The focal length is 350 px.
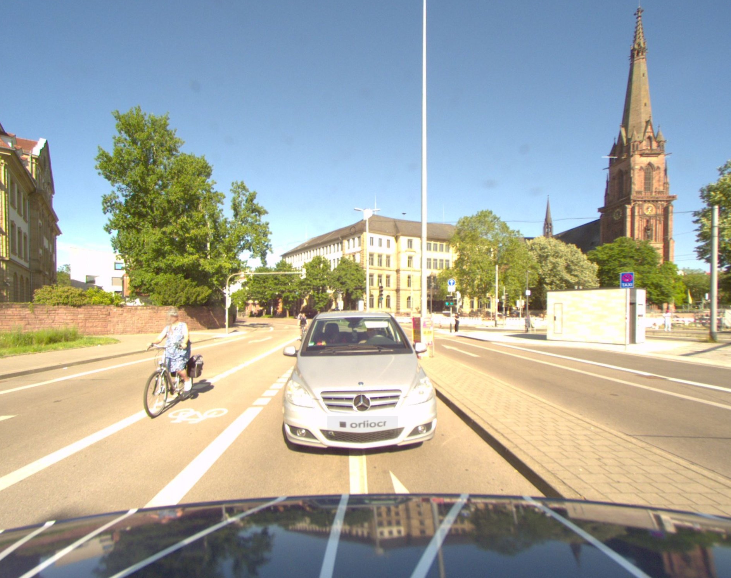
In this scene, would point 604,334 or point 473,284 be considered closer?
point 604,334

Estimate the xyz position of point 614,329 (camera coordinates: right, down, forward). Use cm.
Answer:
(1225, 204, 1808)

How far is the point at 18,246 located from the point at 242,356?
114 ft

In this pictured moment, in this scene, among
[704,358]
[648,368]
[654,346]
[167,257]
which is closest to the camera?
[648,368]

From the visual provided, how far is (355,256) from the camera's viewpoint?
262ft

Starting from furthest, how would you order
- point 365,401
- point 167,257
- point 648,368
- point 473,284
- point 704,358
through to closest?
point 473,284
point 167,257
point 704,358
point 648,368
point 365,401

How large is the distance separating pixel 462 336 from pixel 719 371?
14540 mm

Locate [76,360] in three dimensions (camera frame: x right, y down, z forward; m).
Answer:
(-10.74, 2.66, 12.33)

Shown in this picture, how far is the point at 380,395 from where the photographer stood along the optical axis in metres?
3.60

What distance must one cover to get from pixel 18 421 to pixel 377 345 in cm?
620

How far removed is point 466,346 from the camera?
17580 millimetres

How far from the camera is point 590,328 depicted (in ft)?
62.0

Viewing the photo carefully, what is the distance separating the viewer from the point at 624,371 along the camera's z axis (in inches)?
421

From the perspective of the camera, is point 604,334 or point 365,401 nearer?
point 365,401

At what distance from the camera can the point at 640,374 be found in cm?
1032

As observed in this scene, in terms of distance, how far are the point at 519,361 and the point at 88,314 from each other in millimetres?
26931

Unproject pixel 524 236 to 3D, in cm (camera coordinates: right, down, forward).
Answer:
(2834, -915, 6632)

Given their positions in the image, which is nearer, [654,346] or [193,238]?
[654,346]

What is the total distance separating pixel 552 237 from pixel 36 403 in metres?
78.4

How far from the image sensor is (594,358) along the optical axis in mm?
13420

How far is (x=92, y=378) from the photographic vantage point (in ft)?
31.6

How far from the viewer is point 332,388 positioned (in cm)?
369

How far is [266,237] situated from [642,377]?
3120 cm
